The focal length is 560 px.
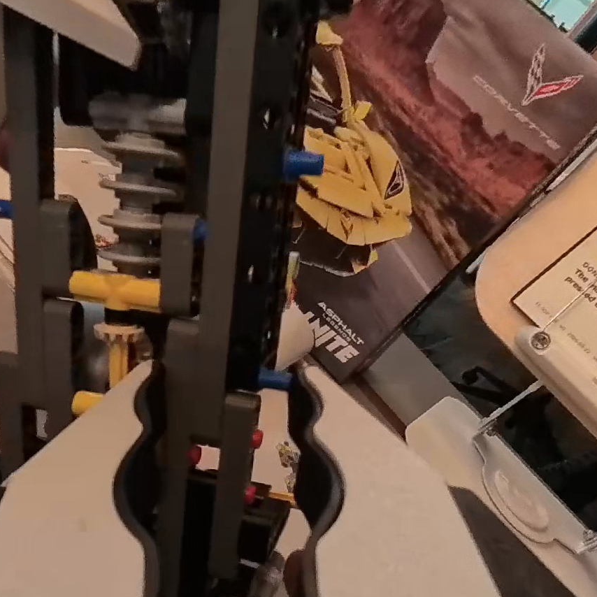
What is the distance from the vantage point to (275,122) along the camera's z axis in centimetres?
12.6

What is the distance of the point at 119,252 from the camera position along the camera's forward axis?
14.6 cm

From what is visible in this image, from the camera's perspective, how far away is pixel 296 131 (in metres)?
0.139

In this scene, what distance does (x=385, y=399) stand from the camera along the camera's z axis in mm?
511

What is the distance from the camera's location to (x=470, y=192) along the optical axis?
0.429m

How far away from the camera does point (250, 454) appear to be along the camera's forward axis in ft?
0.439

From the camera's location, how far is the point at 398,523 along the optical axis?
8.3 centimetres
